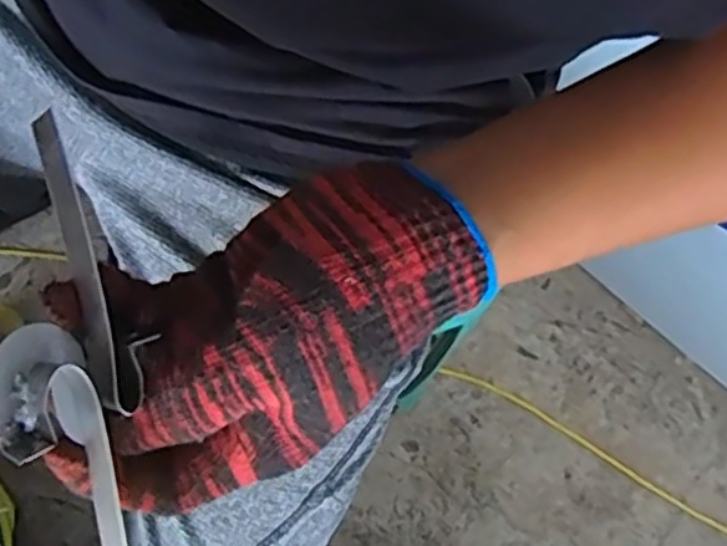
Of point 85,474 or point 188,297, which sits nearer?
point 85,474

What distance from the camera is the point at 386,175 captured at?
286mm

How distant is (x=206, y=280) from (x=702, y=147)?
18.1 centimetres

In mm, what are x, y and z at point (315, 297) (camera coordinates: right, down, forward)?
(-15, 8, 255)

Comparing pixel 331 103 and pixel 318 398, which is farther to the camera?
pixel 331 103

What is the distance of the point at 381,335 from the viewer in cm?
26.5

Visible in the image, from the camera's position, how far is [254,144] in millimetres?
450

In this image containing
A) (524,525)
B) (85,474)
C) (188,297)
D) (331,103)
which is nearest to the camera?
(85,474)

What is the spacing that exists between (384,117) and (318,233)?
0.191m

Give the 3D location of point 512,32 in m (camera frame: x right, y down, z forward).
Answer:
(0.058, -0.097, 0.347)

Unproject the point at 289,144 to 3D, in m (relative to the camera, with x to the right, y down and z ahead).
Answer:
(-0.041, -0.070, 0.448)

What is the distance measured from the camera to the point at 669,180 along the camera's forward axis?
0.304 metres

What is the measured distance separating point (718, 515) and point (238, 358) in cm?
126.8

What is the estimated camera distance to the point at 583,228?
11.74 inches

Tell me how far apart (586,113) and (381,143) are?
0.465ft

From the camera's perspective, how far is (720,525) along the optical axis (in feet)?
4.406

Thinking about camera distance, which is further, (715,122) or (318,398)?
(715,122)

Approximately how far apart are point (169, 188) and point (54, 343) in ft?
0.742

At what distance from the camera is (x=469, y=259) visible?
10.90 inches

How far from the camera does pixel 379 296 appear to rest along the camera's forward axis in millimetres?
262

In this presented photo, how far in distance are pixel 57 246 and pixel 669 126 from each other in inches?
42.15

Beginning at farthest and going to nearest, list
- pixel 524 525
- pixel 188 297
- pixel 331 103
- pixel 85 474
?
pixel 524 525 → pixel 331 103 → pixel 188 297 → pixel 85 474

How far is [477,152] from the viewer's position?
1.013 ft
